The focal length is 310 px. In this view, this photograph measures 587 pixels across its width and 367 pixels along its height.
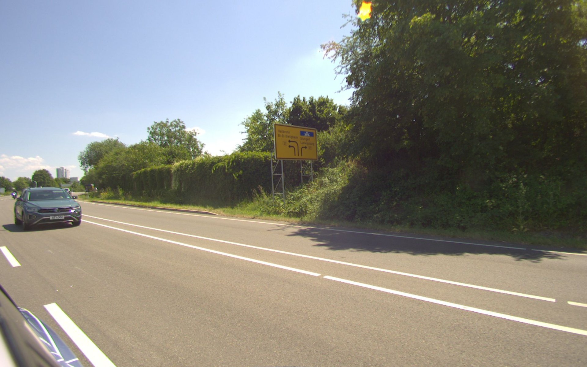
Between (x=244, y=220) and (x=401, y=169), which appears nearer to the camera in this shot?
(x=244, y=220)

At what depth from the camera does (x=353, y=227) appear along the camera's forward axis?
1041 cm

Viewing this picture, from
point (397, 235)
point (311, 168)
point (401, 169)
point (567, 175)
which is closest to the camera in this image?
point (397, 235)

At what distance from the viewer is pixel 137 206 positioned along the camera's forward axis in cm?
2328

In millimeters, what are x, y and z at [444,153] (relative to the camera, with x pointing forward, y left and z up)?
(12814, -6519, 1194)

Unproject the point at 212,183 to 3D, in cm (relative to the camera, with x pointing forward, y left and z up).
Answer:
(2030, 505, -7)

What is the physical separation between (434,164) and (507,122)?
9.54 ft

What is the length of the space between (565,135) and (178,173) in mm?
22843

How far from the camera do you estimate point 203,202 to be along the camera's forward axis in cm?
2021

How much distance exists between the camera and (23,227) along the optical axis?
12.5 metres

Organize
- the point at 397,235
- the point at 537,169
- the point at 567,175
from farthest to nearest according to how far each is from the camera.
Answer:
the point at 537,169, the point at 567,175, the point at 397,235

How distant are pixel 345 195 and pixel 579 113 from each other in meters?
8.55

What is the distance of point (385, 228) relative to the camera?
411 inches

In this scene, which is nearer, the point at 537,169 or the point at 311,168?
the point at 537,169

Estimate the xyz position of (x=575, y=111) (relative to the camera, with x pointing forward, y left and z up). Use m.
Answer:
(10.39, -9.76, 2.35)

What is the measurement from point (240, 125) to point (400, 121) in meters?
17.6

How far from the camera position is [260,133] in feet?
71.4

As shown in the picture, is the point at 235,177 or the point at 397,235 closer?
the point at 397,235

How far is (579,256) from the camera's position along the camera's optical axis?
19.7 feet

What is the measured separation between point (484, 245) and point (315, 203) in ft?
26.9

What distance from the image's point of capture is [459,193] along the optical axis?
1157 centimetres

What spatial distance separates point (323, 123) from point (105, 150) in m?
60.7

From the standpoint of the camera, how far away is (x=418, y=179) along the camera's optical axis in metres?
13.7
